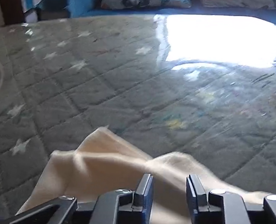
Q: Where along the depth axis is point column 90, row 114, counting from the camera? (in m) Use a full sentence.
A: In this image, the depth of point column 90, row 114 is roughly 0.276 metres.
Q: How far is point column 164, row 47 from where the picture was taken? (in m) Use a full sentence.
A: Along the camera's viewing axis, point column 164, row 47 is 0.385 metres out.
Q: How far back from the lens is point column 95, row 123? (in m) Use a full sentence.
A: The estimated depth of point column 95, row 123 from the camera is 0.263 metres.
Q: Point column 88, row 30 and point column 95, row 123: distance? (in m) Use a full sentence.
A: Going straight from point column 88, row 30 to point column 95, row 123 covers 0.282 metres.
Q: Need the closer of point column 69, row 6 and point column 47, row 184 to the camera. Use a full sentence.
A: Of the two, point column 69, row 6 and point column 47, row 184, the one nearest the camera is point column 47, row 184.
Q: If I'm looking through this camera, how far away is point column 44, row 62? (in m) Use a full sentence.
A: The distance between the lens and point column 44, row 62 is 0.387 metres.
